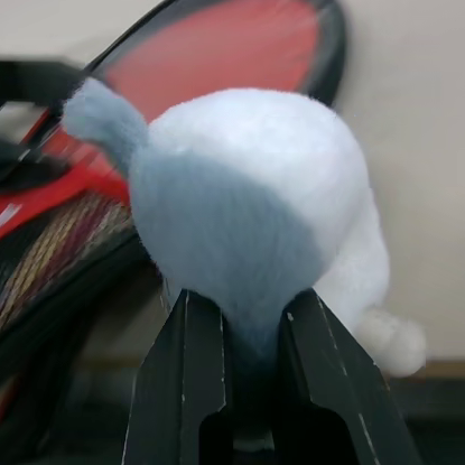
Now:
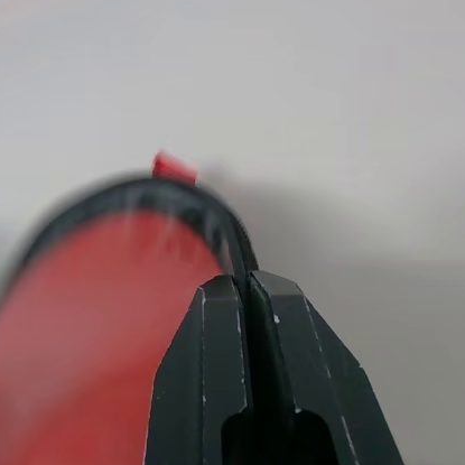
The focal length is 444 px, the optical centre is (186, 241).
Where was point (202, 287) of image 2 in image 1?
on the gripper
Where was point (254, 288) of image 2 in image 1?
on the gripper
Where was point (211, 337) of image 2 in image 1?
on the gripper
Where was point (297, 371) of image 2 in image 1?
on the gripper
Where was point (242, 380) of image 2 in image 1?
on the gripper
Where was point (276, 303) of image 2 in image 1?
on the gripper
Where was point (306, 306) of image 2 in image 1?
on the gripper
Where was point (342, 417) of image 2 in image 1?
on the gripper
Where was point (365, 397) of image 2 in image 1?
on the gripper
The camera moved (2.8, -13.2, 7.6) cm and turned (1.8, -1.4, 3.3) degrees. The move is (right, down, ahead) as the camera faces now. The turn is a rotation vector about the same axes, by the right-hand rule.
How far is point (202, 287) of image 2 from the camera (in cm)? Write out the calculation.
In image 1: it moves with the camera, so can't triangulate
Estimated depth ≈ 8.4 cm
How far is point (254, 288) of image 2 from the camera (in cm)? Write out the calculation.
In image 1: it moves with the camera, so can't triangulate
Estimated depth ≈ 8.3 cm
